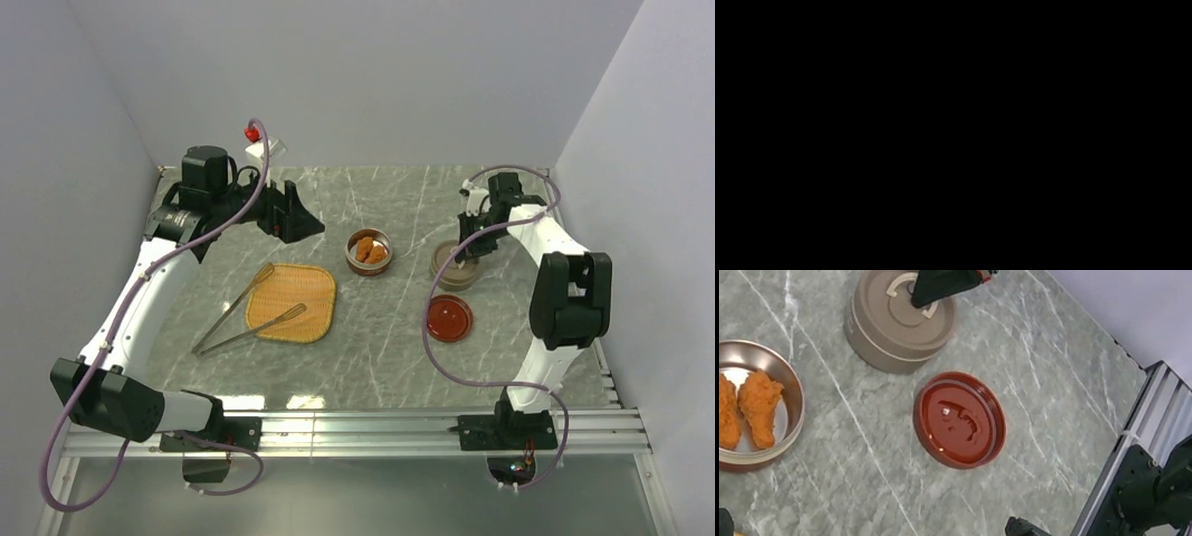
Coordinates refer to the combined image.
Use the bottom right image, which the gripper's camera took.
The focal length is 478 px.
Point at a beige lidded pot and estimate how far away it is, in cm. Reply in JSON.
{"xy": [900, 311], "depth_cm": 50.2}
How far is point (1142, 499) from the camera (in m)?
0.585
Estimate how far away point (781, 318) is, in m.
0.514
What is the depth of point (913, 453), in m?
0.532
